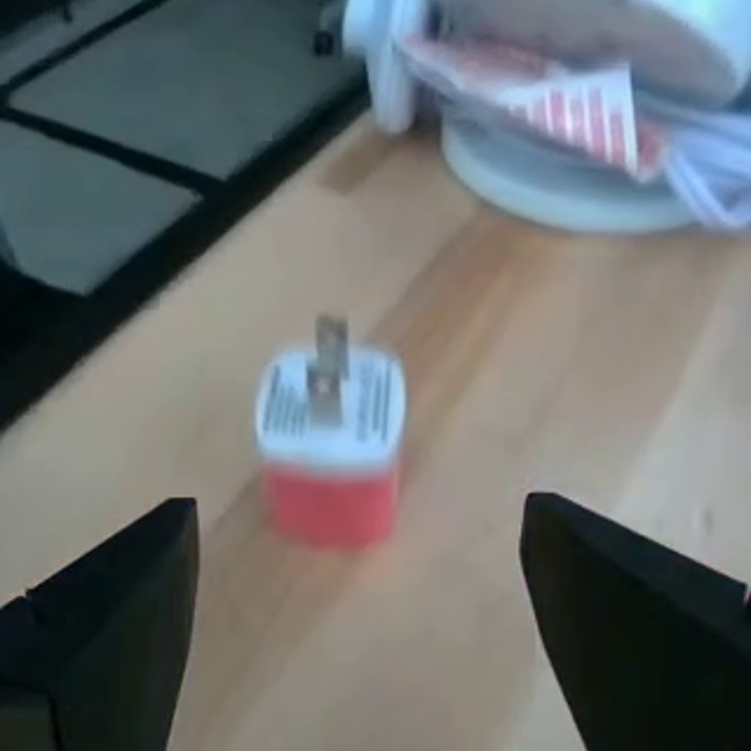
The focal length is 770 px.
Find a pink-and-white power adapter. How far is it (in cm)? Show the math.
Location: (327, 416)
Edges: (256, 432), (402, 432)
Size in pixels = 402 - 256 = 146 px
Actual size ≈ 2.9 cm
Depth = focal length · actual size / size in pixels = 770 · 2.9 / 146 = 15.3 cm
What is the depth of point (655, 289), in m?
0.220
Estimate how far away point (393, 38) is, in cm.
23.5
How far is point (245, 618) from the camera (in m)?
0.163
